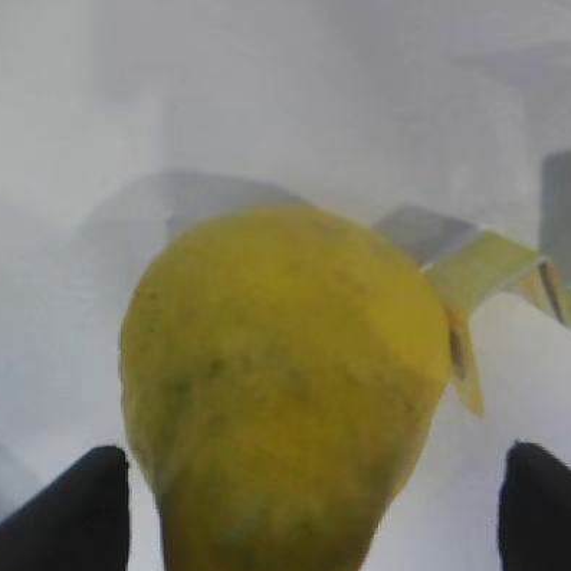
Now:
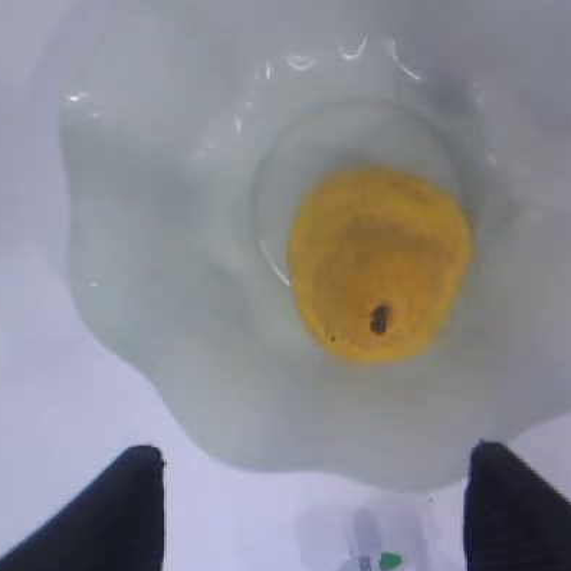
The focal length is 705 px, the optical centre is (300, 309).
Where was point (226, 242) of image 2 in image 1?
out of view
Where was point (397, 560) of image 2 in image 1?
out of view
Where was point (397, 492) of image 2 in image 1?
out of view
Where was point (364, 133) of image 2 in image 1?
out of view
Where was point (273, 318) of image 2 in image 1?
out of view
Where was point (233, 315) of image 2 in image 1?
out of view
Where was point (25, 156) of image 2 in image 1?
out of view
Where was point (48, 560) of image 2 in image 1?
on the gripper
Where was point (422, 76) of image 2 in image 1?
out of view
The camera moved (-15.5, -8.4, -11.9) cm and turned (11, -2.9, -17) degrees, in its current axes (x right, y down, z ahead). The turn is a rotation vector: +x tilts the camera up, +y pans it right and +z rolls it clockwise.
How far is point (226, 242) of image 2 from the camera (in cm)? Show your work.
Match in image 1: out of view, so can't triangulate
Depth by eye ≈ 29.0 cm
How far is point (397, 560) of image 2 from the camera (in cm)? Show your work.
Match in image 1: out of view, so can't triangulate
Depth by eye ≈ 29.5 cm
